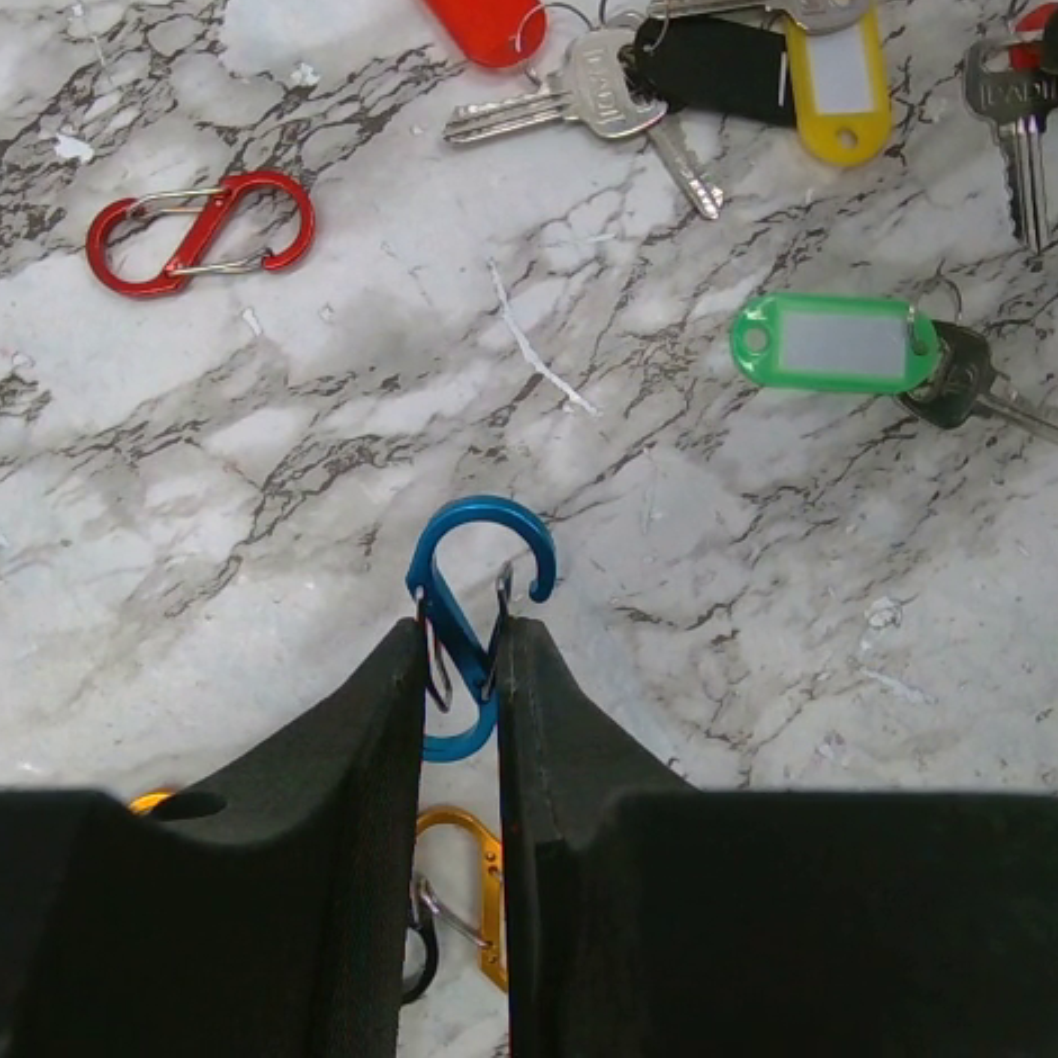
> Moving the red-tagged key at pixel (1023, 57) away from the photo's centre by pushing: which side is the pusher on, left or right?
left
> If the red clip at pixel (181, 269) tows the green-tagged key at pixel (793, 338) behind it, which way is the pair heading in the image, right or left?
left
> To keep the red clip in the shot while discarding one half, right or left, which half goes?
right
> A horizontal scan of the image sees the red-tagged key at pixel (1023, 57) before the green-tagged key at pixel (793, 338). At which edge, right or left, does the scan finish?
left
